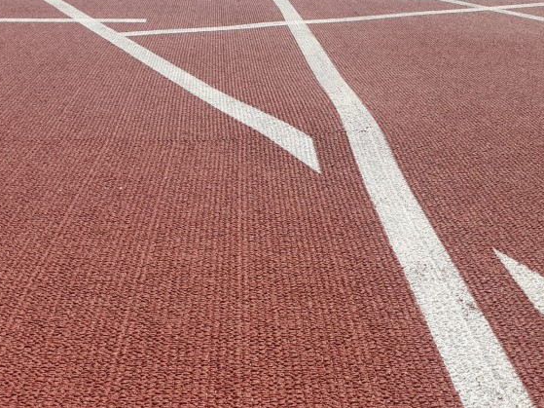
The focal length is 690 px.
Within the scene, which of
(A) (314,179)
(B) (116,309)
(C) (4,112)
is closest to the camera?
(B) (116,309)

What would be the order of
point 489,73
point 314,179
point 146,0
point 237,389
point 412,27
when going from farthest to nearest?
point 146,0, point 412,27, point 489,73, point 314,179, point 237,389

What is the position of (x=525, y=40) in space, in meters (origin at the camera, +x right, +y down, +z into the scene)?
(2.10, -1.35, 5.54)

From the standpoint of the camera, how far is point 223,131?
360cm

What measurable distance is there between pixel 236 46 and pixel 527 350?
396 cm

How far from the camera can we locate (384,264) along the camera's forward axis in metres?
2.42

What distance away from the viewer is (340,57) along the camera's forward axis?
16.6 ft

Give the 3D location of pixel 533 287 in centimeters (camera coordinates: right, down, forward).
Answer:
(87, 28, 224)

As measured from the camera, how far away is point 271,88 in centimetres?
434

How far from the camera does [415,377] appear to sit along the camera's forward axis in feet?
6.18

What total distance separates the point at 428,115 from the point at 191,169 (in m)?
1.47

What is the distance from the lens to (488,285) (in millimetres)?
2266

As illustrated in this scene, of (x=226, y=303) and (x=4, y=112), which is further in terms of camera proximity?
(x=4, y=112)

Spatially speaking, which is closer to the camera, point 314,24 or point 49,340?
point 49,340

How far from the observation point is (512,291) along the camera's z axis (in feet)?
7.32

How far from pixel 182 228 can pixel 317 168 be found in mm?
793

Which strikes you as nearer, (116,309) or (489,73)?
(116,309)

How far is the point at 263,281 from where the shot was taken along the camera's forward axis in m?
2.34

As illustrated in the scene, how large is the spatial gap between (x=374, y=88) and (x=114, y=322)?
2705mm

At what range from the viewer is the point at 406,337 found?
2.04 meters

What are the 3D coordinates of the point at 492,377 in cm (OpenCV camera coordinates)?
(61, 47, 187)

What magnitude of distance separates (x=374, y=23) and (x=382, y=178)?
3.49 metres

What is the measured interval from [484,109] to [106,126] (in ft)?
7.03
